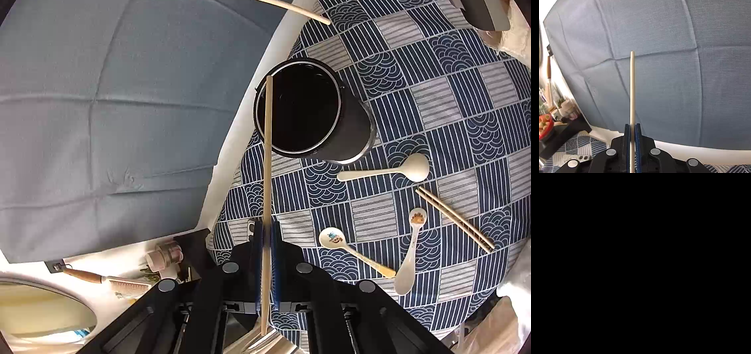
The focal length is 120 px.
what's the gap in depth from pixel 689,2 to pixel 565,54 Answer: 237 millimeters
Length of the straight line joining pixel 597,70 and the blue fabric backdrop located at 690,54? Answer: 277 millimeters
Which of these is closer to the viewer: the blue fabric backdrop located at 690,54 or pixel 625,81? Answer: the blue fabric backdrop located at 690,54
